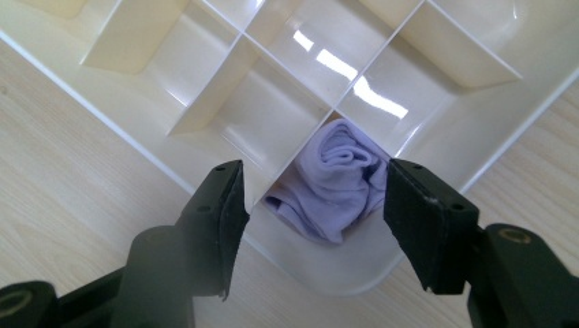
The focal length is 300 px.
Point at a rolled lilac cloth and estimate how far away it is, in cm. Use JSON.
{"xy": [335, 185], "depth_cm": 15.7}
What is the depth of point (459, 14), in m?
0.18
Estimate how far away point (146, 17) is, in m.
0.17
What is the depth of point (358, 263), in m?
0.14
